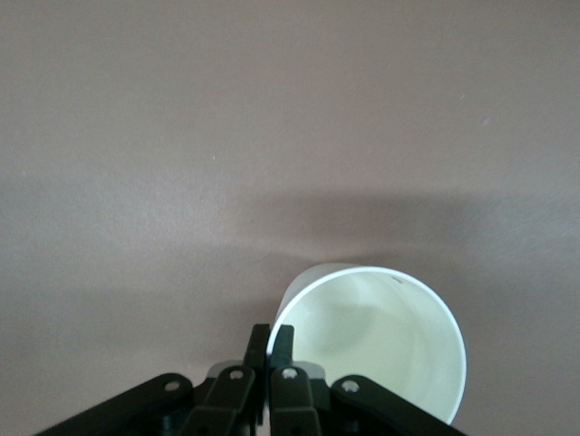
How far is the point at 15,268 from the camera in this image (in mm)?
238

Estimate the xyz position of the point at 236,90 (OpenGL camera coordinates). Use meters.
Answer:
(-0.034, 0.081, -0.237)

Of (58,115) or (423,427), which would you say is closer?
(423,427)

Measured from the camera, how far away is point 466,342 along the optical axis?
23.6 cm

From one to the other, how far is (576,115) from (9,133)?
1.202 feet

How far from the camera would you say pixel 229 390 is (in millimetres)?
110

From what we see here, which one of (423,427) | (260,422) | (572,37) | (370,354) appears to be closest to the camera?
(423,427)

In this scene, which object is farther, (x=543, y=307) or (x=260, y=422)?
(x=543, y=307)

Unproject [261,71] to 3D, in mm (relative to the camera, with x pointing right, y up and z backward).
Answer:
(-18, 94, -236)

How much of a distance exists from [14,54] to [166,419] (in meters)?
0.25

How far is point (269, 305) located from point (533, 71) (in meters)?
0.23

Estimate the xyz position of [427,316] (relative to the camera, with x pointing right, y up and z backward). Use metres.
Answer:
(0.064, -0.046, -0.171)

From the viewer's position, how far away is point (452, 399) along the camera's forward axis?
14.6 cm

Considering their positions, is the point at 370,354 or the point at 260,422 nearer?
the point at 260,422

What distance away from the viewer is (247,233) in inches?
9.32

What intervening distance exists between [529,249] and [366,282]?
0.366 feet

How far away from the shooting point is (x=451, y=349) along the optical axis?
0.15 m

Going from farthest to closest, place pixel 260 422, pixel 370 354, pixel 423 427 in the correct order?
pixel 370 354
pixel 260 422
pixel 423 427

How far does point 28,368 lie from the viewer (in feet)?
0.78

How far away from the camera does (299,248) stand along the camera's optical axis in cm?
23.6

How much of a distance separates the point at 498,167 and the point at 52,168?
0.29m

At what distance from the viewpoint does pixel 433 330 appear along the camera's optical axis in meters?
0.17

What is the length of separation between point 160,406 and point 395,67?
22.6cm
